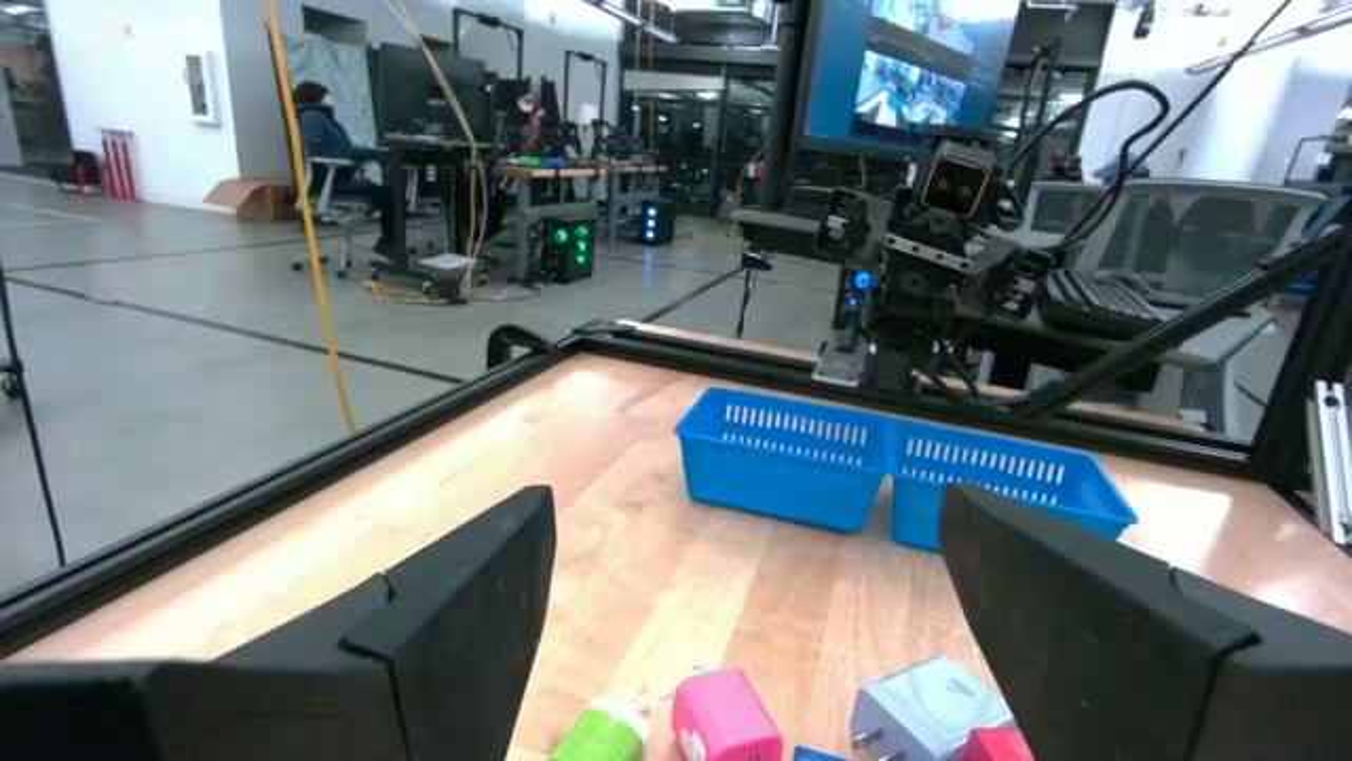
### Does the blue tray at (786, 457) measure less than 0.29 metres from side to side? True or false?
True

### camera to the red charger at (725, 730) distance pls
Give it in m. Reply in plain English.
The camera is separated from the red charger at (725, 730) by 0.267 metres.

